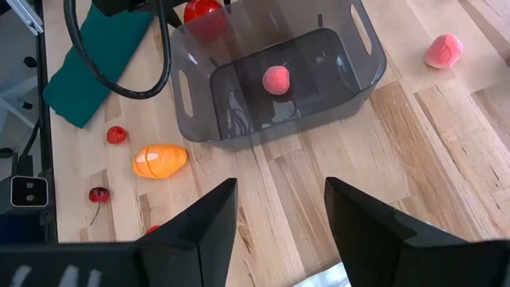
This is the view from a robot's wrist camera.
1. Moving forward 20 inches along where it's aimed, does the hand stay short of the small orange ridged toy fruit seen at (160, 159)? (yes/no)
No.
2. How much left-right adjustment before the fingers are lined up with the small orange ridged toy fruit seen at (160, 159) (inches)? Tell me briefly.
Around 5.1 inches left.
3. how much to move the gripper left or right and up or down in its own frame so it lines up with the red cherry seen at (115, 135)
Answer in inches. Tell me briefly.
Shift 8.2 inches left and 2.2 inches down.
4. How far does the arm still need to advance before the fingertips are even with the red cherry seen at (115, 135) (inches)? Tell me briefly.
Looks like 9.3 inches.
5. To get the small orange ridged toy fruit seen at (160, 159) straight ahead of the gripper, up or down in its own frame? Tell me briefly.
Go down.
